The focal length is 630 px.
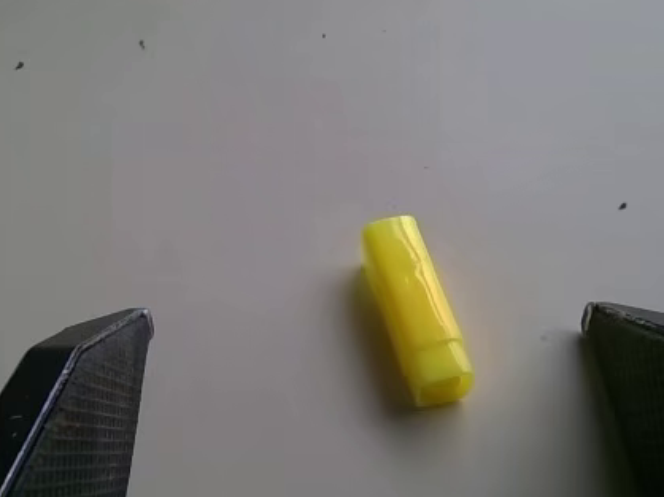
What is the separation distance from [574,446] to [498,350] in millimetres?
19

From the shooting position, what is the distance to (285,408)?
0.326 ft

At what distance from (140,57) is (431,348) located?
106 mm

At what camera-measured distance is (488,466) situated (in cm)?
9.4

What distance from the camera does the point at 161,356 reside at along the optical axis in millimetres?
103

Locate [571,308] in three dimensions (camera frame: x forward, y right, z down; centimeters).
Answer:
(11.0, 4.1, 1.0)

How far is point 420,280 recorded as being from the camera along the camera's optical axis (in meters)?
0.10

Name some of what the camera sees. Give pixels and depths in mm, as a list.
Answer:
- cap (415, 313): 97 mm

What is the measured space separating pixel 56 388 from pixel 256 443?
0.04m

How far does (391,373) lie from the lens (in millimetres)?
103

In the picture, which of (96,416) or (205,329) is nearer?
(96,416)

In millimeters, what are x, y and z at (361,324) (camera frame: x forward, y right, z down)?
(108, 5, 13)

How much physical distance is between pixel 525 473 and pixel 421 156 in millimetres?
64

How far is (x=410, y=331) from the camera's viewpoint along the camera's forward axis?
0.315 ft

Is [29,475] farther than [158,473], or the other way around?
[158,473]

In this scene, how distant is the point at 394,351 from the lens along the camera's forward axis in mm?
105

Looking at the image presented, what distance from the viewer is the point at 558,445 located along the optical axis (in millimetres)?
96

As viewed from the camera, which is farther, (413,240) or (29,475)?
(413,240)
